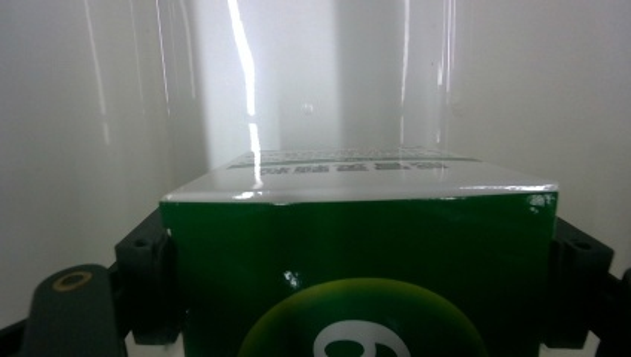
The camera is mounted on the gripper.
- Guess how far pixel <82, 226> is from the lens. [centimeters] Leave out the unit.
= 18.9
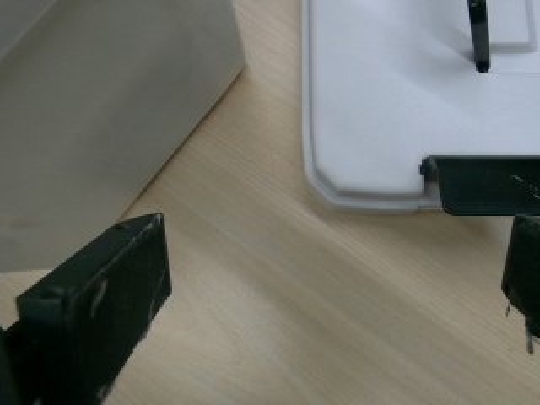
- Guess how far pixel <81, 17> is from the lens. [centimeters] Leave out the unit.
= 10.9
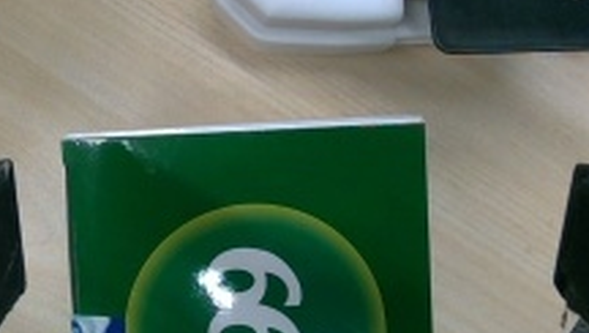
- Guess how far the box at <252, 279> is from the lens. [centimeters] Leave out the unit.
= 12.1
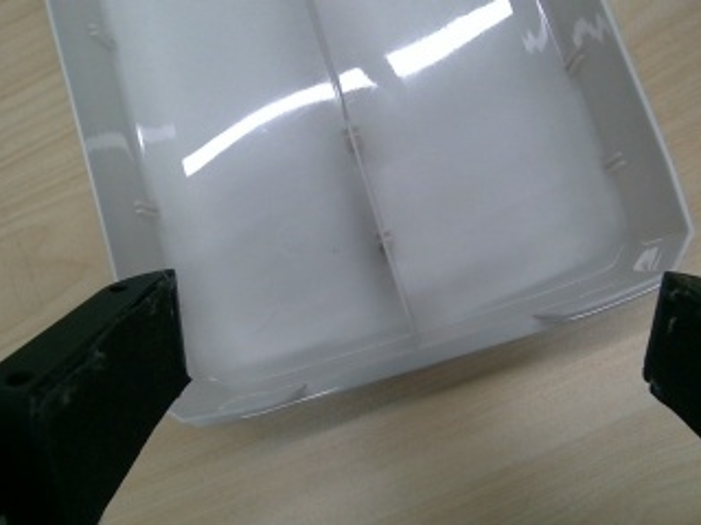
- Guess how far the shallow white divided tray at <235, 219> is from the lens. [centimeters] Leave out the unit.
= 18.0
